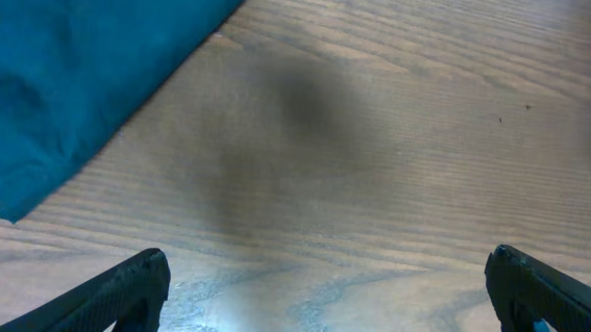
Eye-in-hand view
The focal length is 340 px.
1. The stitched blue fabric at (102, 19) — how far ahead of the fingertips along the approach axis in inches? Reply in plain English.
Approx. 8 inches.
2. How big a vertical shift, in the gripper frame, aims the gripper at the stitched blue fabric at (102, 19) in inches? Reply in plain English.
It's 2 inches up.
3. In the left-right direction, how far is the stitched blue fabric at (102, 19) from the fingers in inches? Reply in plain English.
7 inches left, roughly.
